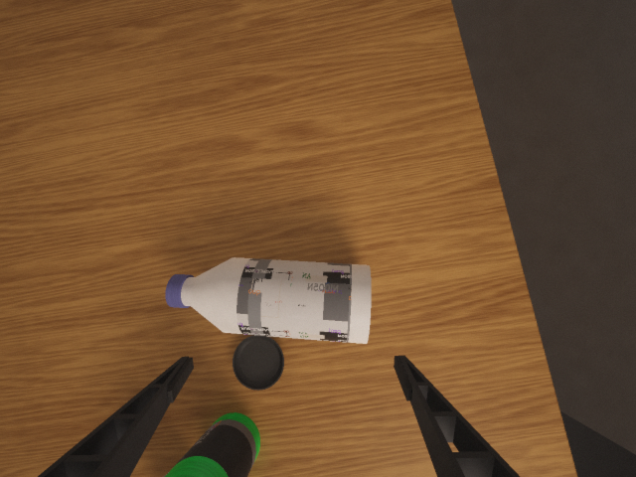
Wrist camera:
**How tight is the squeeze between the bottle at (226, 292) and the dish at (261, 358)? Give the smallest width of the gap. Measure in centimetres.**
1.2 cm

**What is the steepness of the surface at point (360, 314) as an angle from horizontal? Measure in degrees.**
12°

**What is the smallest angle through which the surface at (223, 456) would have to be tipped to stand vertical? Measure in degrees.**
0°

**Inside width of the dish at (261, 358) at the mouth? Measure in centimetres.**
4.7 cm

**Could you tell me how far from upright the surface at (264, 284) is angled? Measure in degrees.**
71°

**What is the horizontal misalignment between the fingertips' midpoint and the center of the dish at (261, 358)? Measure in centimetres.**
7.1 cm

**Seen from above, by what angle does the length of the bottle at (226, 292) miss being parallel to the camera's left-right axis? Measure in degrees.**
4°

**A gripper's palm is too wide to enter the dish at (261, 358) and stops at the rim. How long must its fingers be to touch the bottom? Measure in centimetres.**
0.6 cm

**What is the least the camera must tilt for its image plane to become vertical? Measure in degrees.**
80°

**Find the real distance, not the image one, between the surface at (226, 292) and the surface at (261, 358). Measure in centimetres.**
9.2 cm

